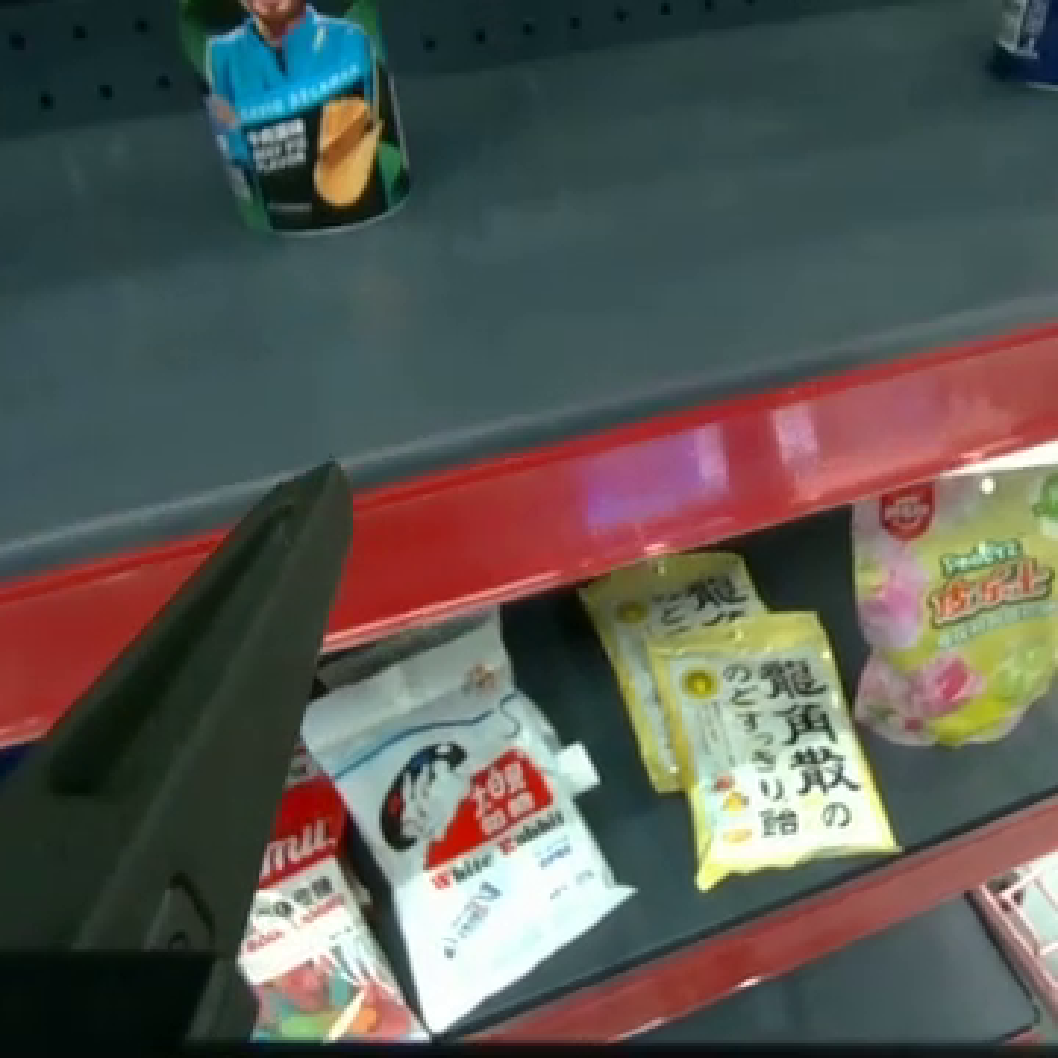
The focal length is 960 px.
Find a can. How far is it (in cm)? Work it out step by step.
Pixel: (283, 54)
Edges: (213, 125), (391, 86)
Span in pixels = √((391 − 213)² + (125 − 86)²) = 182 px
Actual span ≈ 6.3 cm
Distance from the camera = focal length × actual span / span in pixels = 960 × 6.3 / 182 = 33.2 cm
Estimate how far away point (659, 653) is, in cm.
69.9
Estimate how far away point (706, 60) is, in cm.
48.7
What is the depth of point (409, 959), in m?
0.562
